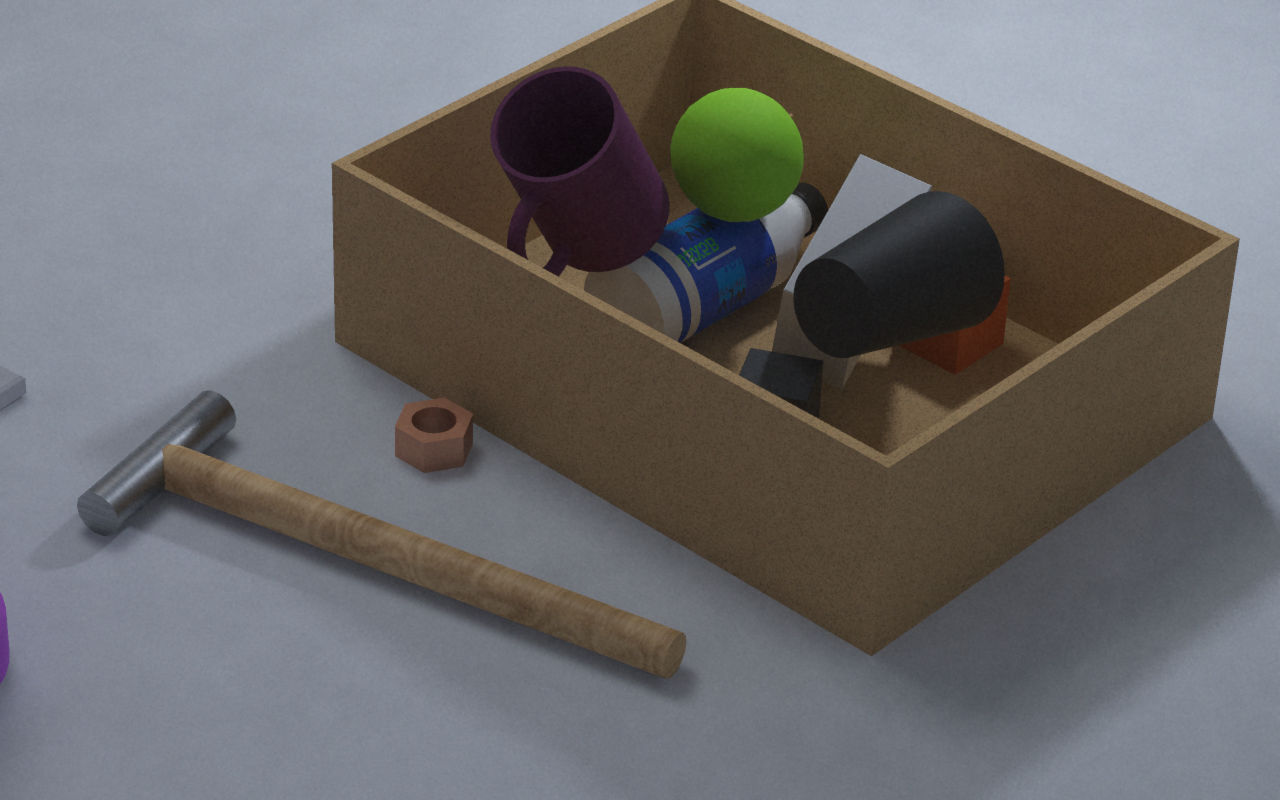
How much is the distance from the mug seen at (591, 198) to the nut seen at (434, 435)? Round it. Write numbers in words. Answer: fifteen centimetres
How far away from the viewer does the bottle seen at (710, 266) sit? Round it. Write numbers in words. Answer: two hundred seven centimetres
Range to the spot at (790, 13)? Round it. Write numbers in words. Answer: two hundred forty-two centimetres
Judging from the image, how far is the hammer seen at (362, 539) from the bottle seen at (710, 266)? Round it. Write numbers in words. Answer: twenty-nine centimetres
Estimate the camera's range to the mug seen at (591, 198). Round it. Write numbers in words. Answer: one hundred ninety-eight centimetres
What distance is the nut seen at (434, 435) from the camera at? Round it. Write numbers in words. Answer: one hundred ninety-eight centimetres
